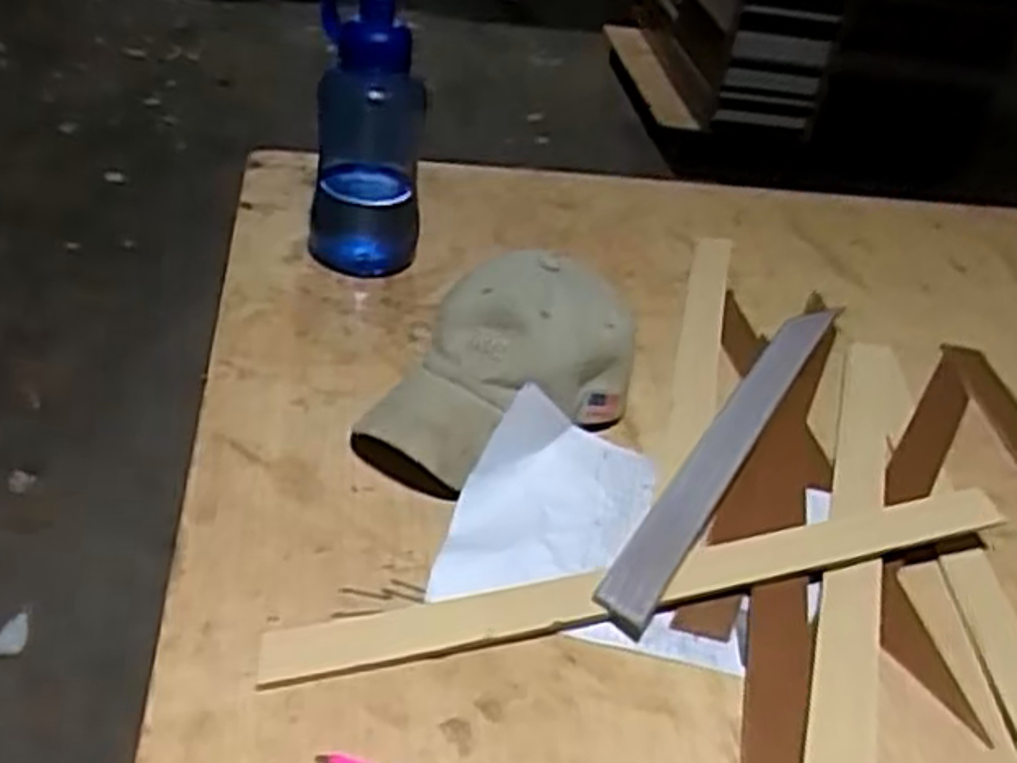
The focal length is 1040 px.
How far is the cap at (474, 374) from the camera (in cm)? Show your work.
Edge pixels: (590, 268), (430, 496)
True size ≈ 22.7 cm
Size in pixels = sqrt((590 - 430)^2 + (496 - 268)^2) = 279 px
Depth = focal length * true size / size in pixels = 1040 * 22.7 / 279 = 84.6 cm
